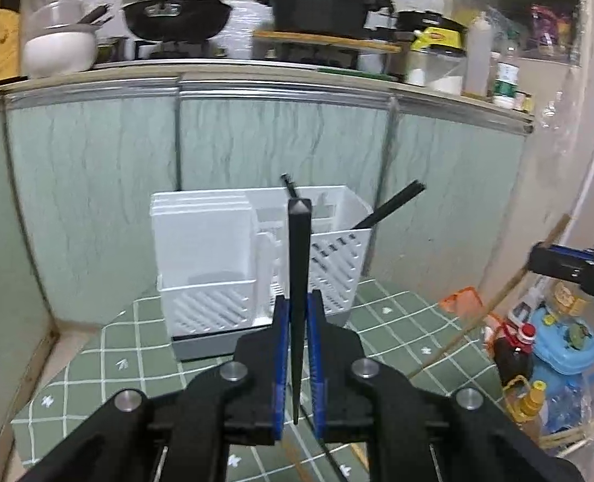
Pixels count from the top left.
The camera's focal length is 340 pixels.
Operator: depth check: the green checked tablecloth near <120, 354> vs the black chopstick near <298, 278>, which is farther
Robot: The green checked tablecloth
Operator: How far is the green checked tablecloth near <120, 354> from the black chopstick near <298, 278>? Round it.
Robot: ~36 cm
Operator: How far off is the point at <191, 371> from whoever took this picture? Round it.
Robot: ~36 cm
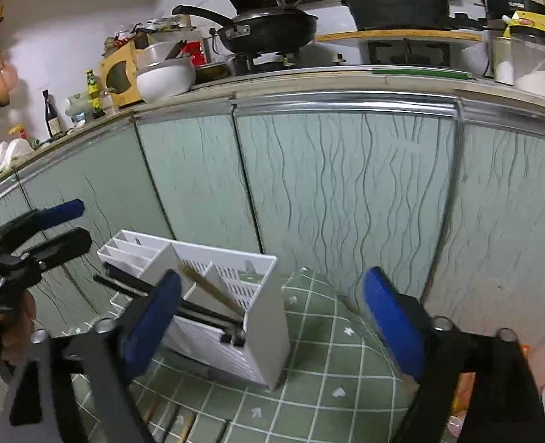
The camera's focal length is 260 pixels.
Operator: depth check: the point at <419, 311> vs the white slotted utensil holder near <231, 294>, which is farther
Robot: The white slotted utensil holder near <231, 294>
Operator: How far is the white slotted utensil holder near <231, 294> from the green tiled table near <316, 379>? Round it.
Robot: ~17 cm
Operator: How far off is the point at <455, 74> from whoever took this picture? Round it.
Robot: ~31 cm
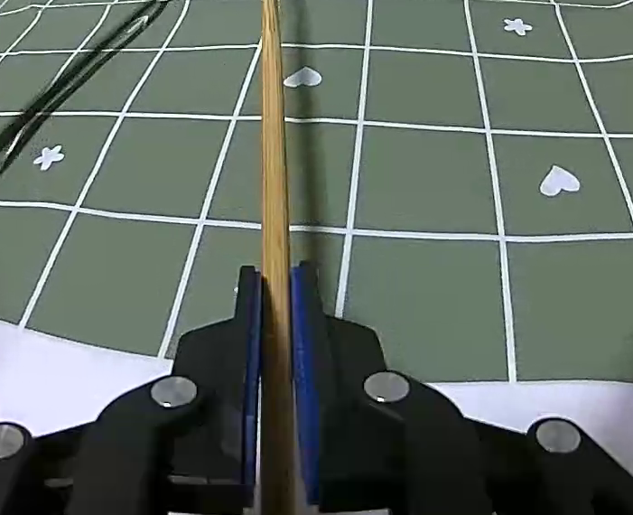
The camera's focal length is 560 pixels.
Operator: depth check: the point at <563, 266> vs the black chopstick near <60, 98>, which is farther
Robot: The black chopstick near <60, 98>
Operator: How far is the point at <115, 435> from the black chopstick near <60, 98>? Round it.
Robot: ~20 cm
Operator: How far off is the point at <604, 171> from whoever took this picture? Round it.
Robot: ~18 cm
